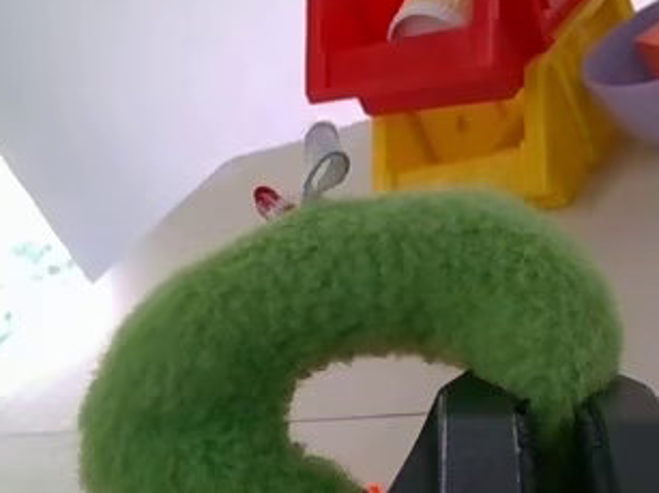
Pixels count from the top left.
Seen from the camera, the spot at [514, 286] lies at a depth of 8 centimetres.
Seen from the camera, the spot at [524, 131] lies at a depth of 47 centimetres.
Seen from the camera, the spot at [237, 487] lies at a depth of 9 centimetres.
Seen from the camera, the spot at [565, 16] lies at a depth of 48 centimetres.
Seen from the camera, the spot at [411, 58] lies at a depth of 45 centimetres.
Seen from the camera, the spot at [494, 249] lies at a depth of 8 centimetres.
